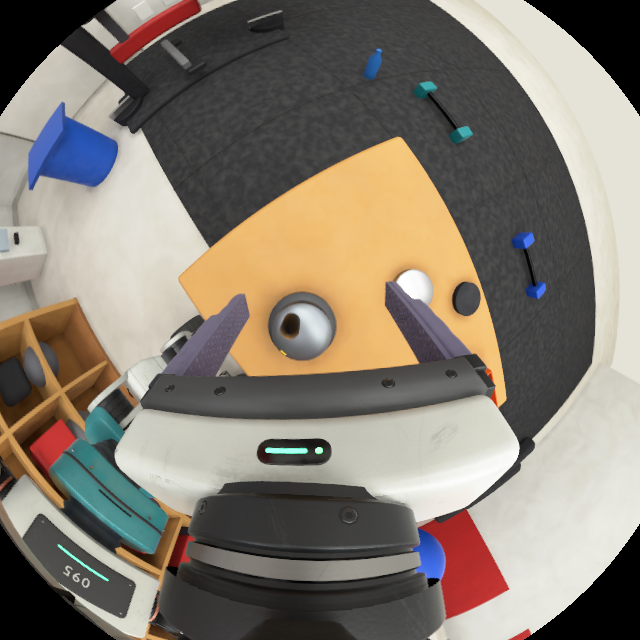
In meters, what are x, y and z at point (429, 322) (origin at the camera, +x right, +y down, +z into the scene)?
(0.065, 0.001, 0.124)

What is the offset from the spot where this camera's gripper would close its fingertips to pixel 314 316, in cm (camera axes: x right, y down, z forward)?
(-0.3, 1.5, 8.3)

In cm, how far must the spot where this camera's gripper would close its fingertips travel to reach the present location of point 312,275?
12.7

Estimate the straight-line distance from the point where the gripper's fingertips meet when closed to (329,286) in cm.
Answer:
12.9

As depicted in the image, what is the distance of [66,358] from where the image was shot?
997mm

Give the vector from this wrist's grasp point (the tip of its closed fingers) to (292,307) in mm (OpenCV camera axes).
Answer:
(-31, 3, 82)

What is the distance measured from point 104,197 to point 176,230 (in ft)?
2.486

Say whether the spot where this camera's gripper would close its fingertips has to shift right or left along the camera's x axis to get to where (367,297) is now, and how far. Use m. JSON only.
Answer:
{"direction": "right", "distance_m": 0.076}

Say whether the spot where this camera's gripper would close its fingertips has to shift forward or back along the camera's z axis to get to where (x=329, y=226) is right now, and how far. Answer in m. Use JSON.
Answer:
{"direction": "forward", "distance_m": 0.102}

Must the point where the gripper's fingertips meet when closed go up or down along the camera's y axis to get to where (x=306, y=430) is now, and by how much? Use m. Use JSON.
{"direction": "down", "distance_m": 0.049}

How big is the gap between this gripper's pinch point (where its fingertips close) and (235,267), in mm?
173

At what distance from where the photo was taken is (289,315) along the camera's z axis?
0.900ft

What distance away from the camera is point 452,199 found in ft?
3.357

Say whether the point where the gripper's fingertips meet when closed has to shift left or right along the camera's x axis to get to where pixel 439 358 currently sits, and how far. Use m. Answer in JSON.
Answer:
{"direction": "right", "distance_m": 0.063}

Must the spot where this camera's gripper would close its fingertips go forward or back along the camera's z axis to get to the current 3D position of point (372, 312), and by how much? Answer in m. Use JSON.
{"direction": "forward", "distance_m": 0.137}

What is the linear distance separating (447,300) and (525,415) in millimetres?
2462

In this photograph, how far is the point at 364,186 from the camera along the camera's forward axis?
0.296m

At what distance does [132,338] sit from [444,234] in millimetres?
1661

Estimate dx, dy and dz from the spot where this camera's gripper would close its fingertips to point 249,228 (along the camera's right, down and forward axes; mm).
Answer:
(-98, -114, 96)

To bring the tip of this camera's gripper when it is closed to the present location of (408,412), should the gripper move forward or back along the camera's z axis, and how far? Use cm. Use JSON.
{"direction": "back", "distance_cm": 14.9}
